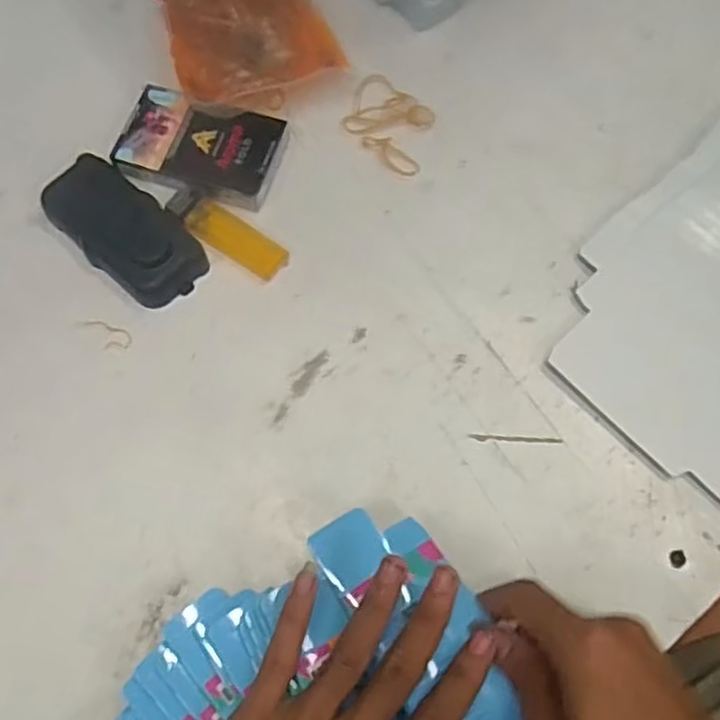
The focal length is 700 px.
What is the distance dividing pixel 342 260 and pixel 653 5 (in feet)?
1.026

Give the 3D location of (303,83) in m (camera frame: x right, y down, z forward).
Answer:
(-0.037, -0.184, 0.464)

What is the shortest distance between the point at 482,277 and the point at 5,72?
1.159 feet

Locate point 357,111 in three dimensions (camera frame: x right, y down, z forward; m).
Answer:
(-0.002, -0.166, 0.467)

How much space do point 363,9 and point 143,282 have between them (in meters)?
0.256

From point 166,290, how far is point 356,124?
0.169 metres

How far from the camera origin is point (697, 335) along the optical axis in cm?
41.2

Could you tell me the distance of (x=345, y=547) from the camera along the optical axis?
0.350 m

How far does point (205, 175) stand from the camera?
1.433ft

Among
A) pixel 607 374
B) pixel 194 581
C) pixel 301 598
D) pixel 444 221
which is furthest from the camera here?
pixel 444 221

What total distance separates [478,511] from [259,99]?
11.26 inches

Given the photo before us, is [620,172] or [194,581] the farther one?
[620,172]

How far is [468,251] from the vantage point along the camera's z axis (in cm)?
44.2

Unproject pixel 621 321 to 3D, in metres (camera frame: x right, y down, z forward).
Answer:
(0.155, -0.023, 0.416)

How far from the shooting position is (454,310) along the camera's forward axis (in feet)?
1.399

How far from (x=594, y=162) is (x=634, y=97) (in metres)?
0.063

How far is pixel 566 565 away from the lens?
1.216ft

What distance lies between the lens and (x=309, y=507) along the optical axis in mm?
379

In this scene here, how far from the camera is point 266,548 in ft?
1.214

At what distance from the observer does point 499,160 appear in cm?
46.7

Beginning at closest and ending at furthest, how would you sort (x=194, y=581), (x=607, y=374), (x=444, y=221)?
(x=194, y=581) < (x=607, y=374) < (x=444, y=221)

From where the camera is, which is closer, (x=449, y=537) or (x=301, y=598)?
(x=301, y=598)

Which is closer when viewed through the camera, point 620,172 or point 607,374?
point 607,374
